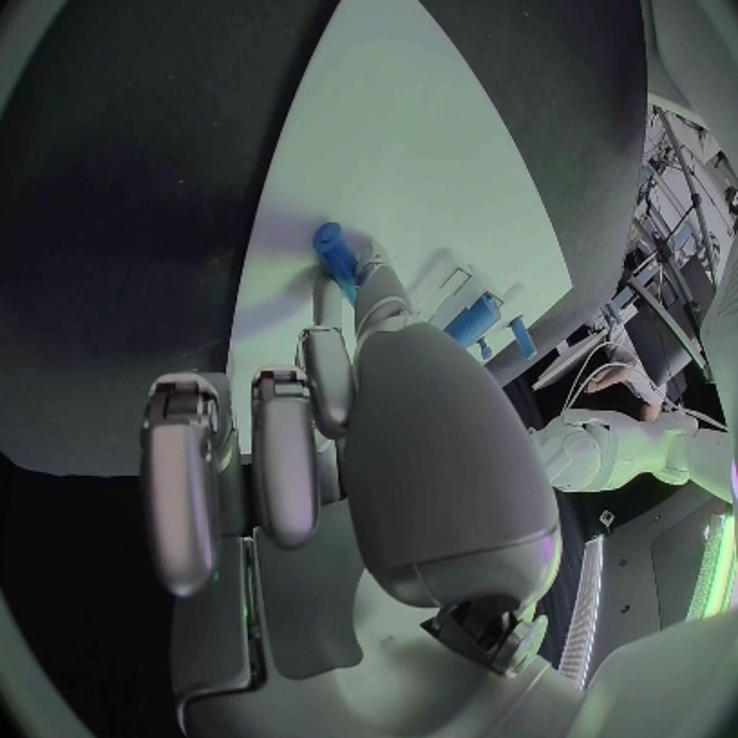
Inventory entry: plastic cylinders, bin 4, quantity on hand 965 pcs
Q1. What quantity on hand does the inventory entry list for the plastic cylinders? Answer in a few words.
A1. 965 pcs

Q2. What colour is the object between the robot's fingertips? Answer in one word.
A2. Blue

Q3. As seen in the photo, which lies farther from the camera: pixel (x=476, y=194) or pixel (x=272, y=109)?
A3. pixel (x=476, y=194)

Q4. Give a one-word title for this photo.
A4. Grasping

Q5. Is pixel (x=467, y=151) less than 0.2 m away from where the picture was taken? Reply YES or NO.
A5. YES

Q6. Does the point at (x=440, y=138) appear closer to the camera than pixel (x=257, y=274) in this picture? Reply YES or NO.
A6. YES

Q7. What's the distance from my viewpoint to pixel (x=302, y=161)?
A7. Roughly 0.076 m.

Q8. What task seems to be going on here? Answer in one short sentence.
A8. A robot hand seems to be picking up a cylindrical part from a table.

